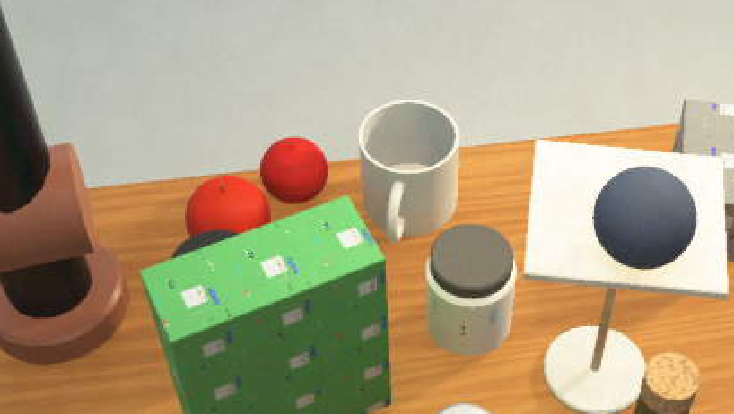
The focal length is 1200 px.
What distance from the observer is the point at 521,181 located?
1.121 m

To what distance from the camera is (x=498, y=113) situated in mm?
2305

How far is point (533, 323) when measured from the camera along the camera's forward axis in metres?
1.019

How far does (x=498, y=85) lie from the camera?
2.355 m

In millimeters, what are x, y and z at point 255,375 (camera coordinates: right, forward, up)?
(-78, 857, -119)

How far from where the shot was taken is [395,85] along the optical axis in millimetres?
2363

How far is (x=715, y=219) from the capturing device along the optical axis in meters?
0.815

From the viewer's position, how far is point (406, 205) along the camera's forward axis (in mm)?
1051

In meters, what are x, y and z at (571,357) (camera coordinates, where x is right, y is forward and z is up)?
(0.170, 0.986, -0.126)

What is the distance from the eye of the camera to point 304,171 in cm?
107.4

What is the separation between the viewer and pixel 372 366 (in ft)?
3.010
